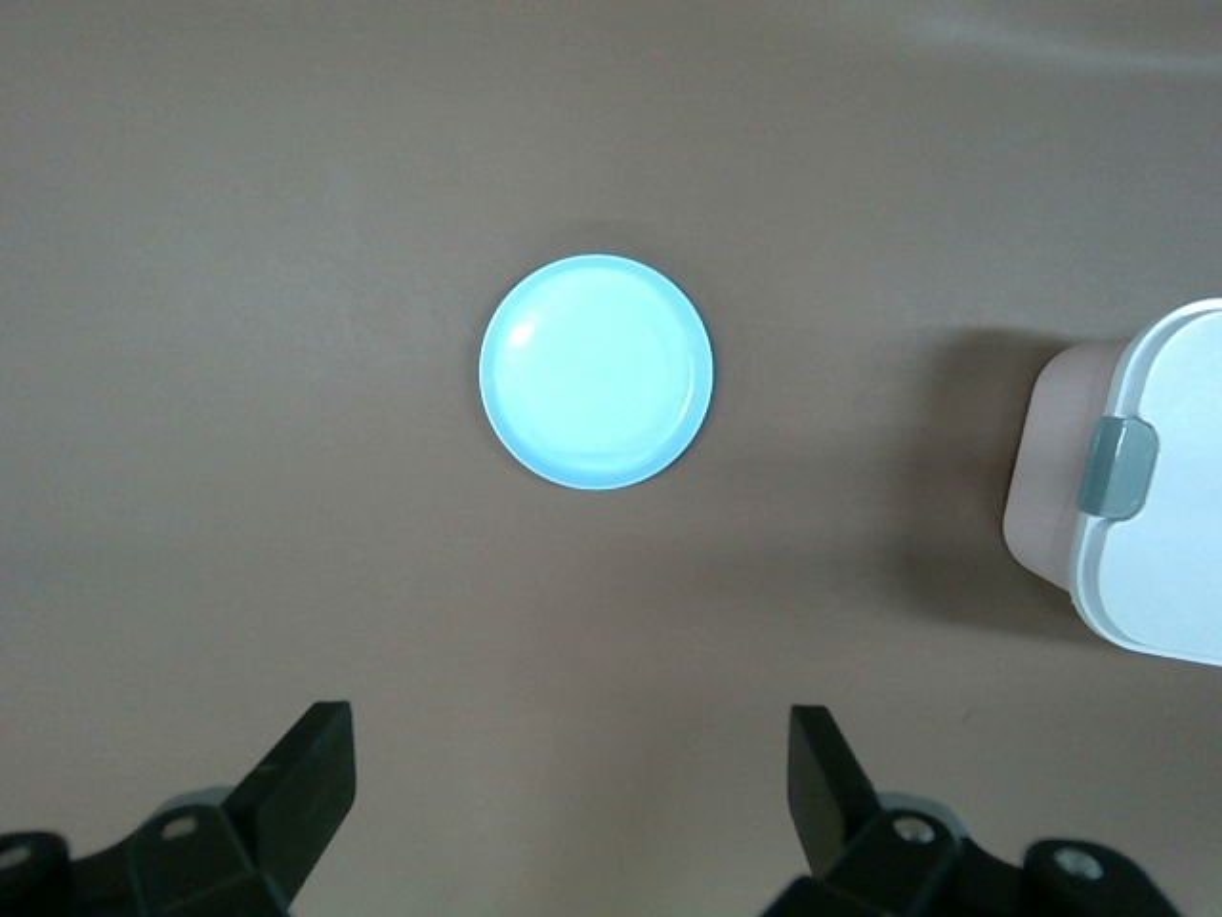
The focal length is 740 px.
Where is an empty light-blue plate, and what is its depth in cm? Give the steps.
Pixel: (594, 373)
Edges: (480, 372), (715, 372)
Span in pixels = 715 - 480 = 235 px
True span ≈ 18.8 cm
Depth = focal length × true span / span in pixels = 740 × 18.8 / 235 = 59.2 cm
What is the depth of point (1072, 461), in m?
0.527
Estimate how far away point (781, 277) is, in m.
0.605
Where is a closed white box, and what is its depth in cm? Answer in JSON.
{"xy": [1148, 497], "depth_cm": 48.0}
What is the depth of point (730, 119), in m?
0.587
